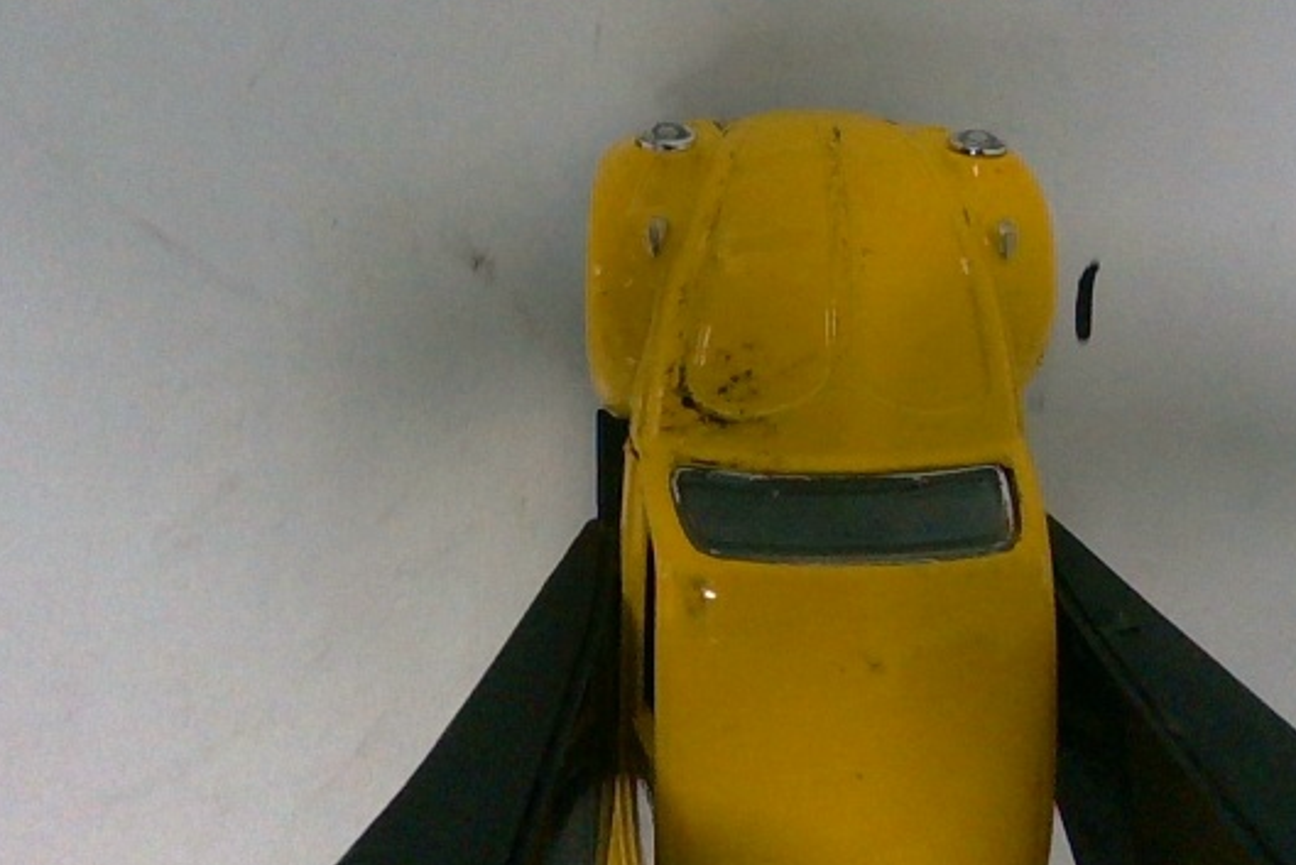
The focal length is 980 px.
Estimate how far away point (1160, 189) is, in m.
0.123
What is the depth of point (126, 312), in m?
0.105
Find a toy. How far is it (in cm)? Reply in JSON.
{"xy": [824, 285], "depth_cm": 8.6}
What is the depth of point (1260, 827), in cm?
6.1
